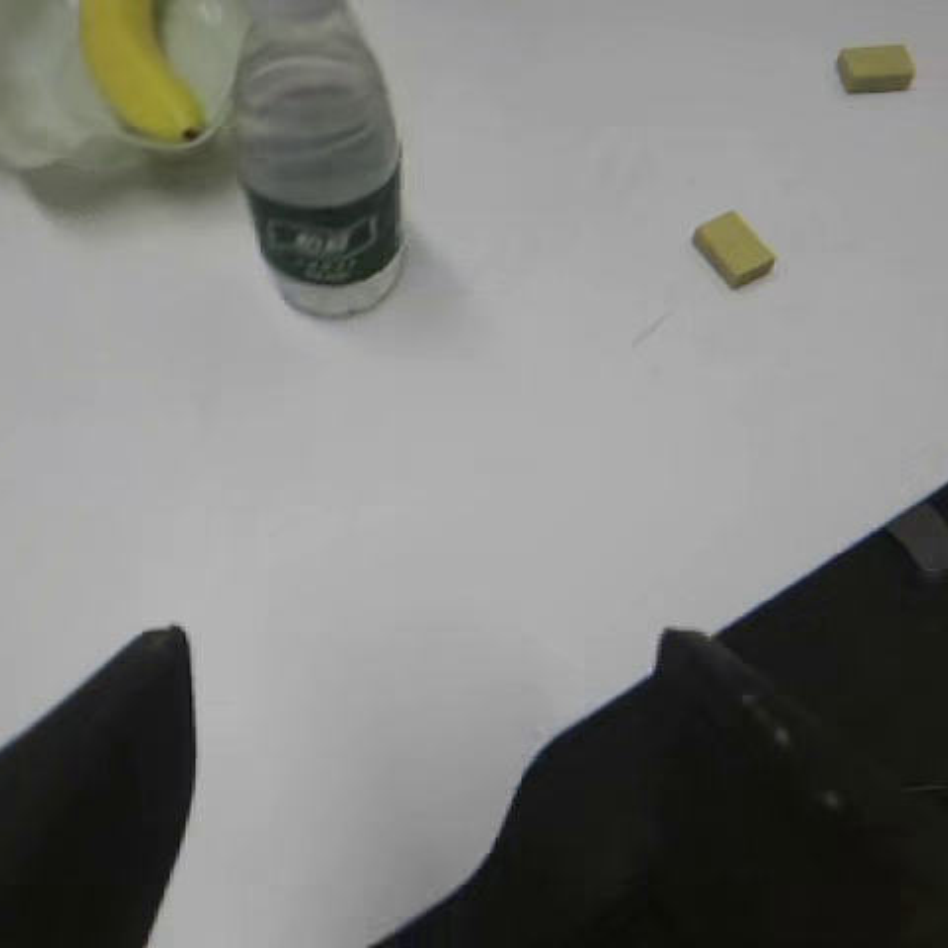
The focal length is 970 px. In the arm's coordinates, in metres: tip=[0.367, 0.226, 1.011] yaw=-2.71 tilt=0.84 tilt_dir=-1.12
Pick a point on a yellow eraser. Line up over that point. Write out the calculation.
Yellow eraser: at (725, 237)
Where the gripper would land: (411, 849)
Offset right in the image: about 0.141 m
Offset up in the image: about 0.256 m
Image right, in the arm's axes = (cos(yaw), sin(yaw)) = (cos(-2.71), sin(-2.71)) = (-0.908, -0.418)
Image up, in the arm's axes = (-sin(yaw), cos(yaw)) = (0.418, -0.908)
Move = offset right * image right + offset up * image up = 0.141 * (-0.908, -0.418) + 0.256 * (0.418, -0.908) = (-0.021, -0.291) m
Goal = tip + move = (0.367, 0.226) + (-0.021, -0.291) = (0.346, -0.065) m
Distance to move = sqrt((-0.021)^2 + (-0.291)^2) = 0.292 m
Lined up before moving (within 0.02 m)? 0.292 >= 0.02, so no
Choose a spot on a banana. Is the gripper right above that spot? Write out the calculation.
Banana: at (139, 83)
Where the gripper would land: (411, 849)
Offset right in the image: about -0.125 m
Offset up in the image: about 0.317 m
Image right, in the arm's axes = (cos(yaw), sin(yaw)) = (cos(-2.71), sin(-2.71)) = (-0.908, -0.418)
Image up, in the arm's axes = (-sin(yaw), cos(yaw)) = (0.418, -0.908)
Move = offset right * image right + offset up * image up = -0.125 * (-0.908, -0.418) + 0.317 * (0.418, -0.908) = (0.246, -0.236) m
Goal = tip + move = (0.367, 0.226) + (0.246, -0.236) = (0.613, -0.010) m
Distance to move = sqrt(0.246^2 + (-0.236)^2) = 0.341 m
Lined up (within 0.02 m)? 0.341 >= 0.02, so no
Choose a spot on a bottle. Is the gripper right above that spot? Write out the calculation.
Bottle: at (318, 139)
Where the gripper would land: (411, 849)
Offset right in the image: about -0.033 m
Offset up in the image: about 0.222 m
Image right, in the arm's axes = (cos(yaw), sin(yaw)) = (cos(-2.71), sin(-2.71)) = (-0.908, -0.418)
Image up, in the arm's axes = (-sin(yaw), cos(yaw)) = (0.418, -0.908)
Move = offset right * image right + offset up * image up = -0.033 * (-0.908, -0.418) + 0.222 * (0.418, -0.908) = (0.123, -0.188) m
Goal = tip + move = (0.367, 0.226) + (0.123, -0.188) = (0.490, 0.038) m
Distance to move = sqrt(0.123^2 + (-0.188)^2) = 0.225 m
Lined up (within 0.02 m)? 0.225 >= 0.02, so no
